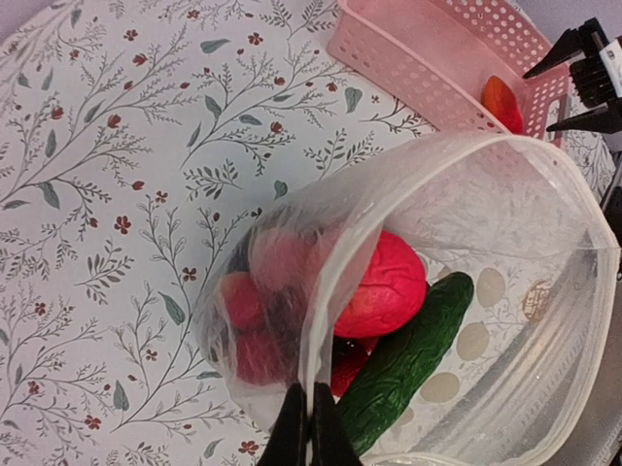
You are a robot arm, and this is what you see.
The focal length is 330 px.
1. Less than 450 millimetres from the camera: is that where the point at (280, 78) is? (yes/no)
Yes
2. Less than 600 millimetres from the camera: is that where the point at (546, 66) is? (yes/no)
Yes
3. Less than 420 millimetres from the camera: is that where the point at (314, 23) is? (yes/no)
Yes
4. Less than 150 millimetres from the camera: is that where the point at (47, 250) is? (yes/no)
No
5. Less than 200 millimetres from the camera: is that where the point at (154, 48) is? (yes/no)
No
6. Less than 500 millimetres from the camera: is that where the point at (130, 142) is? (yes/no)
Yes
